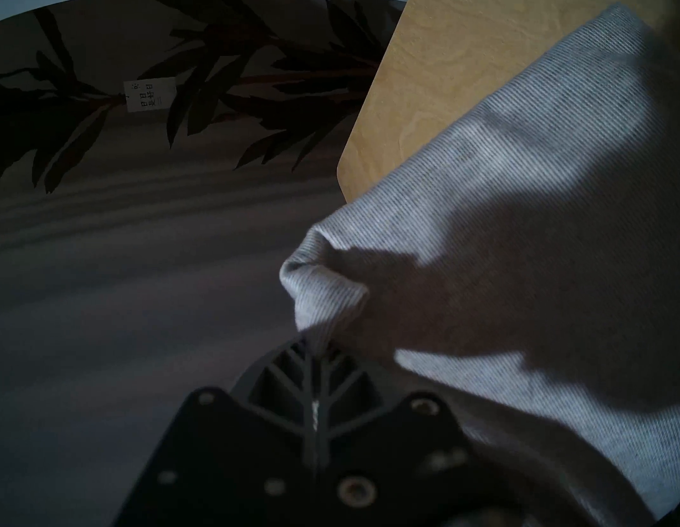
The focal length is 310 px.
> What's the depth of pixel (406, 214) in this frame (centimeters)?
It's roughly 13.7 cm from the lens.
